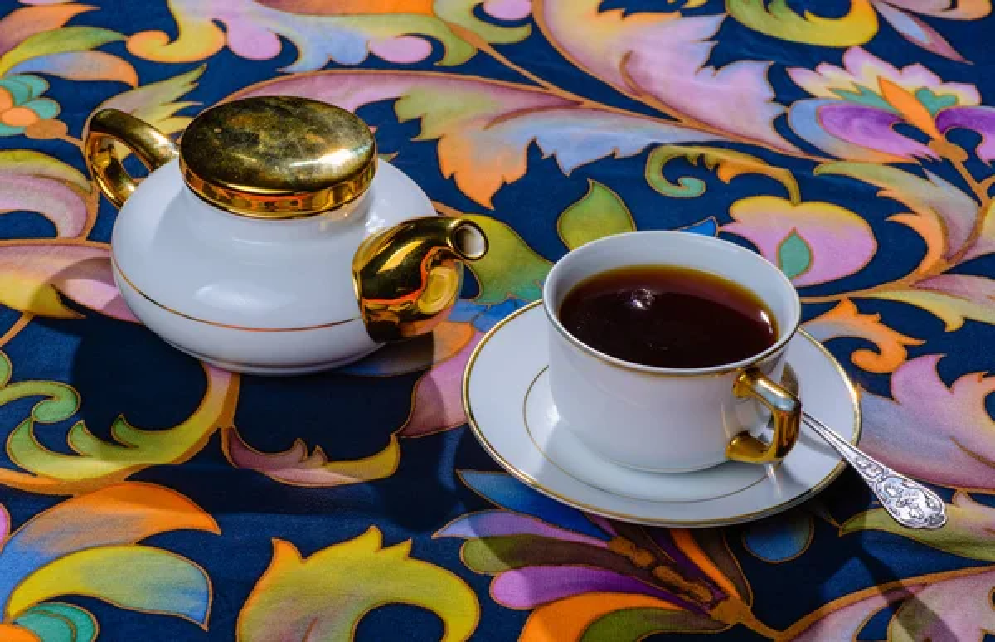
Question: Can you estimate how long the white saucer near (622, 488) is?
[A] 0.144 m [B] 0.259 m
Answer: [A]

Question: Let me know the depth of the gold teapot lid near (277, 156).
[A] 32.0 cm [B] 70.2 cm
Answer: [B]

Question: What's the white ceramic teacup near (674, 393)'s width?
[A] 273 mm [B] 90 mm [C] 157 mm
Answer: [B]

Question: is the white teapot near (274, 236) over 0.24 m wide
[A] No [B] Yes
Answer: [A]

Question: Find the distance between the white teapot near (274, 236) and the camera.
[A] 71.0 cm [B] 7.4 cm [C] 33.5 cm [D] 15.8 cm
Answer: [A]

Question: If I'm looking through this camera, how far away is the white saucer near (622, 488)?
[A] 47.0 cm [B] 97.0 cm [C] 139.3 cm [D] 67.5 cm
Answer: [D]

